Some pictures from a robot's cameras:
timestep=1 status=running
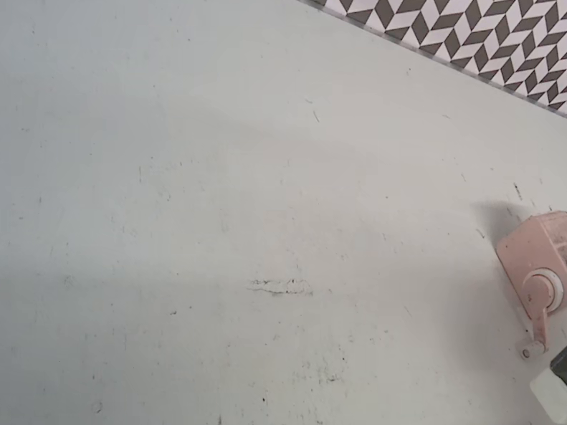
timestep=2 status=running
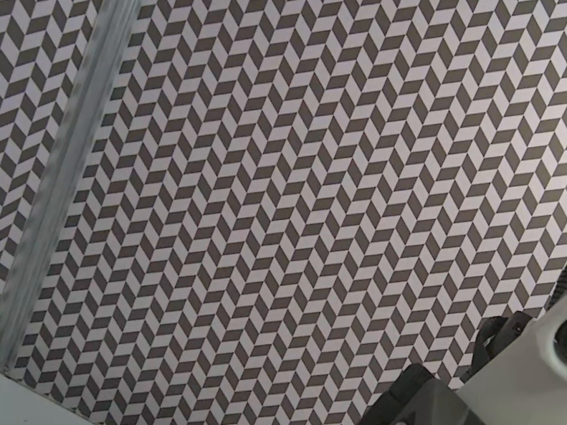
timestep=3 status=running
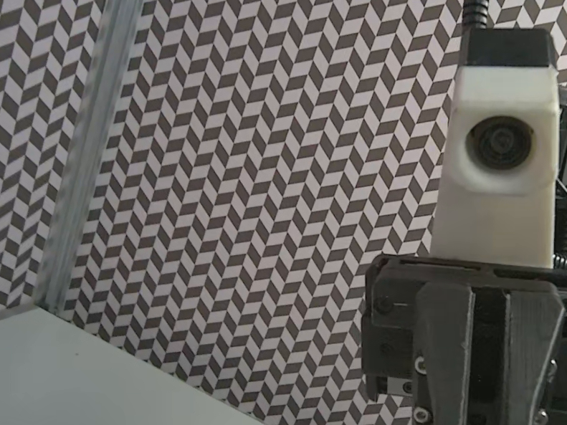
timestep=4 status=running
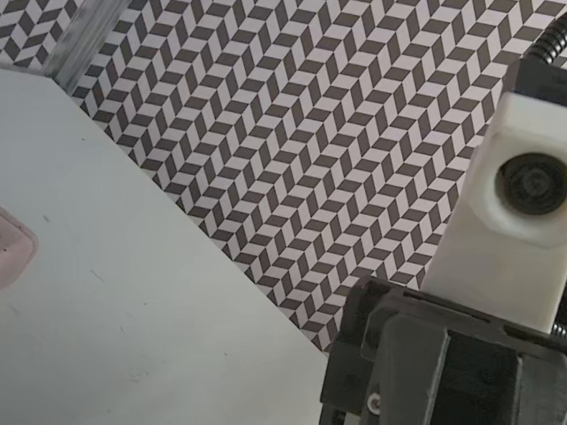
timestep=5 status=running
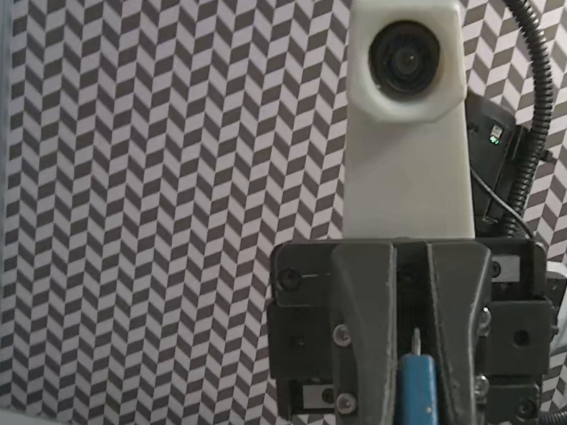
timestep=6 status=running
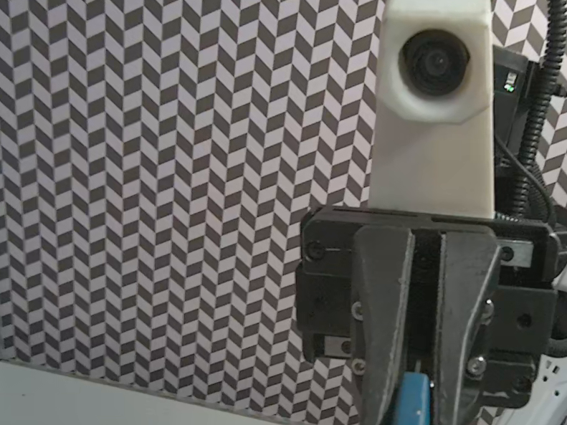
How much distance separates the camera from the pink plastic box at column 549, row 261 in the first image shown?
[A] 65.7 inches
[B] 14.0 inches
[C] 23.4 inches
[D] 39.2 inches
B
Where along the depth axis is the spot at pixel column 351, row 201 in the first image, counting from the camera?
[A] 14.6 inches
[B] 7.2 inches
A
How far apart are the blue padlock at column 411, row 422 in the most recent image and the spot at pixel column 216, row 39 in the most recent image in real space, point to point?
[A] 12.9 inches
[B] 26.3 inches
B
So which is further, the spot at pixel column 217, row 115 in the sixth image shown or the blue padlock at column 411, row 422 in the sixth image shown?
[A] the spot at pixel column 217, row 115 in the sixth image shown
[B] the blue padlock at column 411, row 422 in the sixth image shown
A
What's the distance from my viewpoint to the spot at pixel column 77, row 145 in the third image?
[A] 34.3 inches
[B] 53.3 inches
A
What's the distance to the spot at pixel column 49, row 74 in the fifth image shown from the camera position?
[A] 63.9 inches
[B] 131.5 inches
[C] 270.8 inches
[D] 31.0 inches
D
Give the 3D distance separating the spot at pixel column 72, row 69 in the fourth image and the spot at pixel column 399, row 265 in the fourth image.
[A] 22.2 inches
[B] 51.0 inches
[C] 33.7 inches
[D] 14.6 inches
A
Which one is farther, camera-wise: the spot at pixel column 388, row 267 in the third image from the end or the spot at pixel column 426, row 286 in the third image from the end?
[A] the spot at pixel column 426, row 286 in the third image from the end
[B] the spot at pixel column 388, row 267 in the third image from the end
B
